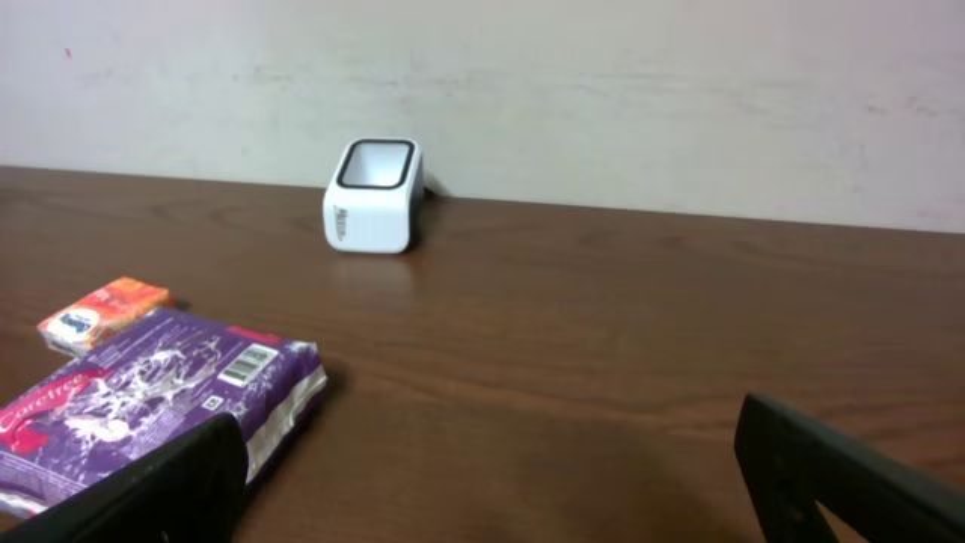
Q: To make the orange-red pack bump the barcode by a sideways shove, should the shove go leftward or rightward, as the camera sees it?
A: rightward
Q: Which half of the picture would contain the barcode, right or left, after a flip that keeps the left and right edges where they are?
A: left
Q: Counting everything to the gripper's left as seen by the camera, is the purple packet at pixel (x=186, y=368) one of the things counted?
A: yes
